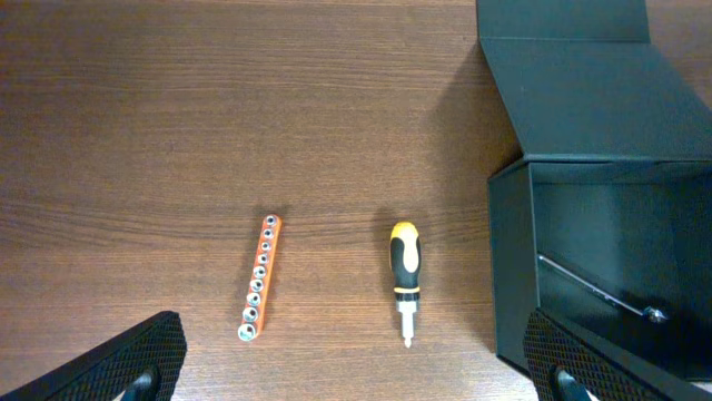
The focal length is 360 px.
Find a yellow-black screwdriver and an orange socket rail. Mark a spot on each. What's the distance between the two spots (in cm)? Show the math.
Yellow-black screwdriver: at (404, 234), depth ≈ 34.6 cm
Orange socket rail: at (253, 312), depth ≈ 34.5 cm
Gap across the image ≈ 16.3 cm
Depth gap = 34.6 - 34.5 = 0.1 cm
Straight-line distance = sqrt(gap across the image^2 + depth gap^2) = sqrt(16.3^2 + 0.1^2) = 16.3 cm
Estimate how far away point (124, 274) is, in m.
0.36
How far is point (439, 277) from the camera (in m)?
0.37
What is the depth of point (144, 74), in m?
0.40
